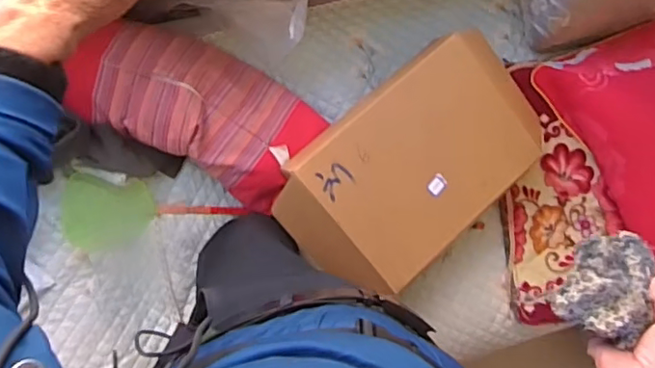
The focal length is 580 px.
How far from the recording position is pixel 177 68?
92.2 centimetres

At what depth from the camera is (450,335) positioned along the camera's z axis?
1.066 meters

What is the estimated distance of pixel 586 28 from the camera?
0.996 metres

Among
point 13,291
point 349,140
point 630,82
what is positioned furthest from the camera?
point 630,82

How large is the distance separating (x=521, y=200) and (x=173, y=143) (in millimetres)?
632

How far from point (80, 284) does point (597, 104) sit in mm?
953

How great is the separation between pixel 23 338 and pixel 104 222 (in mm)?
710

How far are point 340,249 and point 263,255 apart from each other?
0.231m

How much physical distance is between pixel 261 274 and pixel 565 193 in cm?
67.7

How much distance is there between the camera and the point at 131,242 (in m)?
1.026

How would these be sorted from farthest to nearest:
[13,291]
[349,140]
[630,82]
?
1. [630,82]
2. [349,140]
3. [13,291]

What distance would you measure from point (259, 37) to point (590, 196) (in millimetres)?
687

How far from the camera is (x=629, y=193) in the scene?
3.440ft

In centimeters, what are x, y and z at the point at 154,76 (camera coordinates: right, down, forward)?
(-27.2, -17.0, 92.2)

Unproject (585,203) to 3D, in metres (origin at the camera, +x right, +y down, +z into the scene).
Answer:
(0.492, 0.038, 1.084)

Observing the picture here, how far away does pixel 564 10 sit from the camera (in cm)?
94.1

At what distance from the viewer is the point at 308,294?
1.844ft

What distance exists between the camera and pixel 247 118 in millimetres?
948

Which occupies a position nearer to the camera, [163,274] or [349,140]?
[349,140]

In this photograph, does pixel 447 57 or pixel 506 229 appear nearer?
pixel 447 57

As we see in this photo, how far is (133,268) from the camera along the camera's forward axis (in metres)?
1.029

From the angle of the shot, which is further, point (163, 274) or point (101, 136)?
point (163, 274)

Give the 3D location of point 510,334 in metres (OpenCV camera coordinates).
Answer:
(0.350, 0.288, 1.094)
